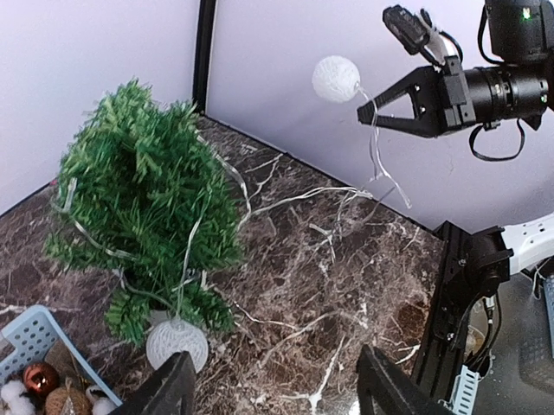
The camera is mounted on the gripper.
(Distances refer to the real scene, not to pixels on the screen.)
Between the spot at [375, 194] and the spot at [288, 245], the distance is 0.312 meters.
The estimated depth of the spot at [288, 245] from the camera is 0.482 meters.
The estimated depth of the spot at [159, 37] from the camera is 0.575 meters.
From the lens, the spot at [229, 250] is about 0.248 meters away.
In the real scene, the spot at [159, 37] and the spot at [409, 335] are separated by 0.771 meters, point to point.
